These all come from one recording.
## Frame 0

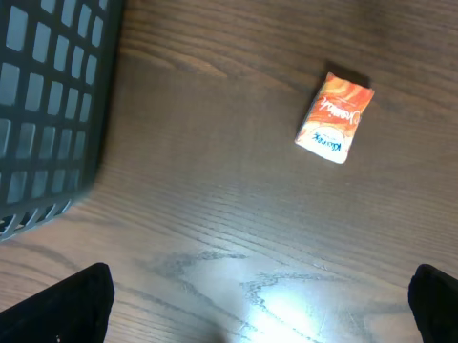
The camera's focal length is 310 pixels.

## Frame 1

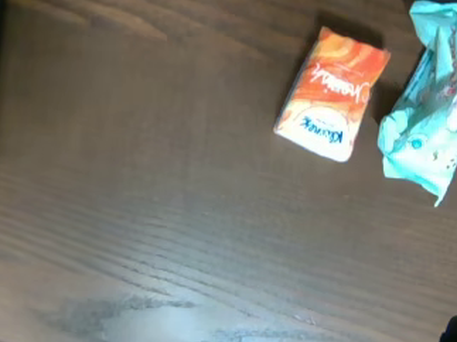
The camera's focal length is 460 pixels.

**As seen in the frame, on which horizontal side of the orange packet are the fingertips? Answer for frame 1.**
Left

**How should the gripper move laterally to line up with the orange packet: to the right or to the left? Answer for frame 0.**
Right

